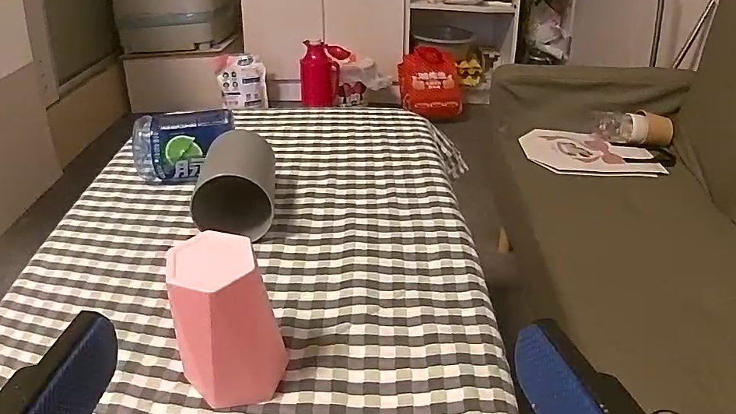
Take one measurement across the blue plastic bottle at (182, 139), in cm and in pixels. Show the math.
True size ≈ 7.4 cm
Opposite edges: (181, 113), (186, 181)
Apparent size = √((186 − 181)² + (181 − 113)²) = 68 px
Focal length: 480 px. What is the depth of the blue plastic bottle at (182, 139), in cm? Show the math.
Distance = focal length × true size ÷ apparent size = 480 × 7.4 ÷ 68 = 52.2 cm
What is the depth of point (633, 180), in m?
0.858
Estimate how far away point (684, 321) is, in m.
0.524
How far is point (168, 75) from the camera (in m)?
2.010
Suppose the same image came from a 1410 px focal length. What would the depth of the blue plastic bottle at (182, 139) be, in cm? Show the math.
Distance = focal length × true size ÷ apparent size = 1410 × 7.4 ÷ 68 = 153.4 cm
